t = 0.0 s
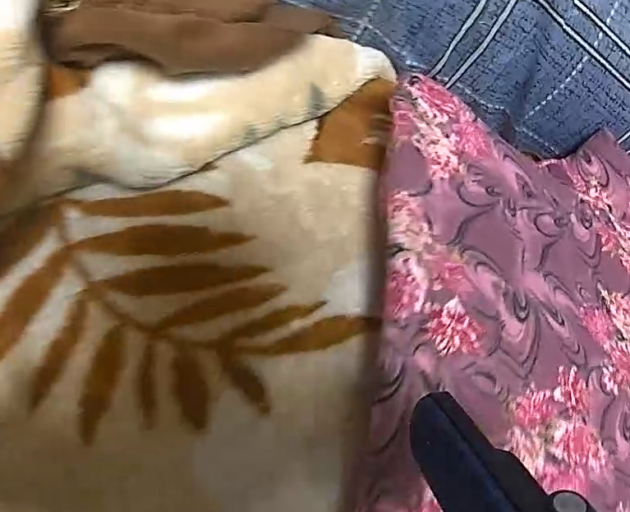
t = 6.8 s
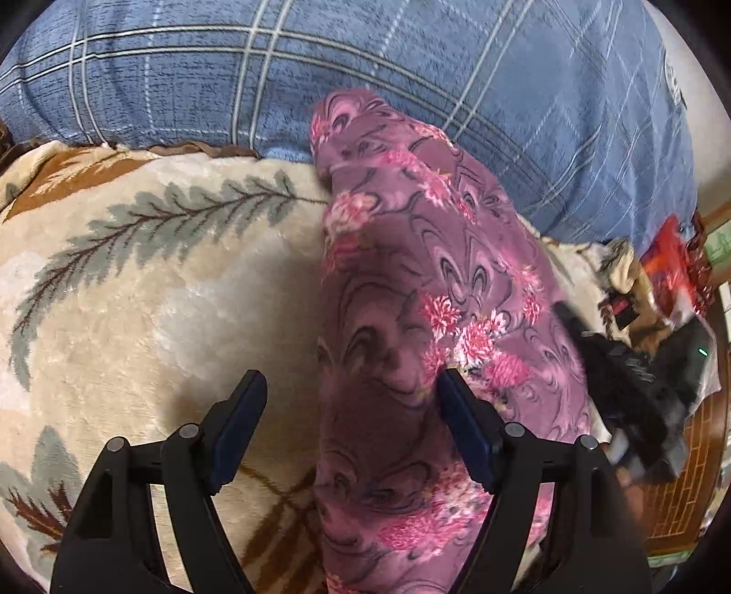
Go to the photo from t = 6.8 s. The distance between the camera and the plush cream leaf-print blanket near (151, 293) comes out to 0.123 m.
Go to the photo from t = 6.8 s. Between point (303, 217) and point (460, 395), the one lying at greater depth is point (303, 217).
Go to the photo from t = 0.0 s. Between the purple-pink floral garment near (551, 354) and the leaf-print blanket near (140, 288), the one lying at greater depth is the purple-pink floral garment.
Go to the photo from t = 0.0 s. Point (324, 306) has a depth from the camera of 0.177 m.
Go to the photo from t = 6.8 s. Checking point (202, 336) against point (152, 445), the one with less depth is point (152, 445).
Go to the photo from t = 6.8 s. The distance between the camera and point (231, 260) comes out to 0.144 m.
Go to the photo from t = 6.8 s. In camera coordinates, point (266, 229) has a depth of 0.160 m.
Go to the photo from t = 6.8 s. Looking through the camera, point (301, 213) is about 0.173 m away.
